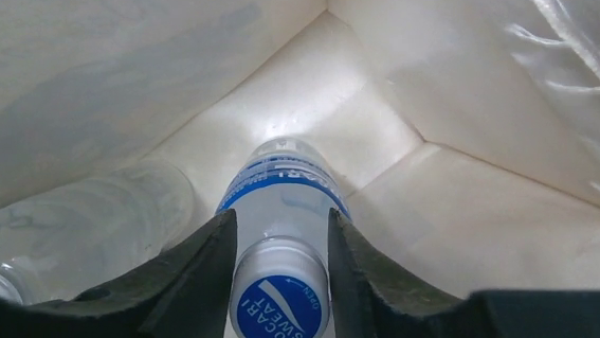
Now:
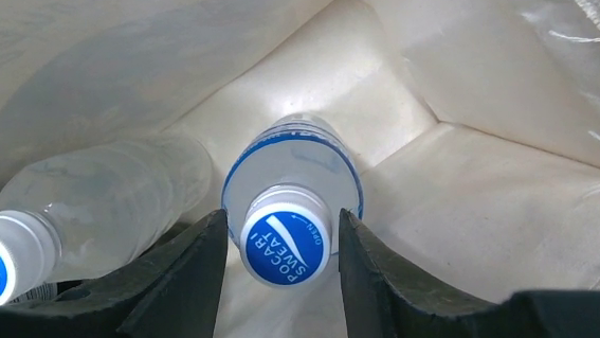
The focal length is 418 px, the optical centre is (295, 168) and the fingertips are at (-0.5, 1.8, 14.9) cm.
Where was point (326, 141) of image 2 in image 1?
[315, 182]
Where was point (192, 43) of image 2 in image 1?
[164, 76]
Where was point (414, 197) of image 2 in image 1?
[404, 231]
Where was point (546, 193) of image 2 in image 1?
[545, 238]
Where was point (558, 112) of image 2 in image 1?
[553, 151]
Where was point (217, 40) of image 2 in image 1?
[191, 71]
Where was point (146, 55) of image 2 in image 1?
[116, 90]
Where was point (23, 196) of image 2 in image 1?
out of view
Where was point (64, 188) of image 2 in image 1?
[29, 240]
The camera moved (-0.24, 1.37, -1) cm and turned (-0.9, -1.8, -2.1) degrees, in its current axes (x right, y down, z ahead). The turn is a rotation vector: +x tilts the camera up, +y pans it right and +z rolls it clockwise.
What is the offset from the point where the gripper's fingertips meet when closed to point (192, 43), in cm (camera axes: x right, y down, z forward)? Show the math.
In image 1: (164, 76)
Lens distortion: small
With the camera's turn undone = (164, 76) rotated by (0.9, 1.8, 2.1) degrees = (181, 65)
Shift in y = 65 − 43 = 22 px
Pixels from centre = 65 − 168 = -103 px
Depth = (focal length × move down − pixels from centre × move ahead) / shift = (418 × 1.37 − (-103) × (-1)) / 22 = (572.66 − 103) / 22 = 469.66 / 22 = 21.3 cm
Right of the camera = (x − centre x) × depth / focal length = (192 − 295) × 21.3 / 418 = -5.2 cm
Down from the camera = (y − centre y) × depth / focal length = (43 − 168) × 21.3 / 418 = -6.4 cm
From the fingertips = (right, down, depth) − fingertips = (-5.2, -6.4, 21.3) − (-0.5, 1.8, 14.9) = (-4.7, -8.2, 6.4) cm
Between the fingers? no
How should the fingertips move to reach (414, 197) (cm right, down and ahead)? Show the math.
In image 1: (404, 231)
Lens distortion: small
With the camera's turn undone = (404, 231) rotated by (0.9, 1.8, 2.1) degrees = (416, 229)
Shift in y = 229 − 197 = 32 px
Pixels from centre = 229 − 168 = 61 px
Depth = (focal length × move down − pixels from centre × move ahead) / shift = (418 × 1.37 − 61 × (-1)) / 32 = (572.66 − (-61)) / 32 = 633.66 / 32 = 19.8 cm
Right of the camera = (x − centre x) × depth / focal length = (414 − 295) × 19.8 / 418 = 5.6 cm
Down from the camera = (y − centre y) × depth / focal length = (197 − 168) × 19.8 / 418 = 1.4 cm
From the fingertips = (right, down, depth) − fingertips = (5.6, 1.4, 19.8) − (-0.5, 1.8, 14.9) = (6.1, -0.4, 4.9) cm
Between the fingers? no
